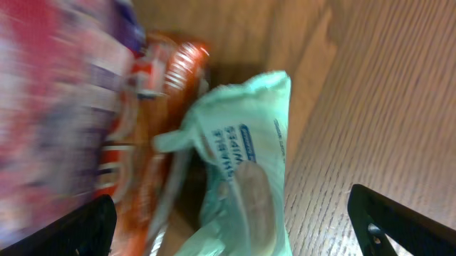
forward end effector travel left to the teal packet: 2.4 cm
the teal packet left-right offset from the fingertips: 0.4 cm right
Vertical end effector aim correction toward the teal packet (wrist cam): up
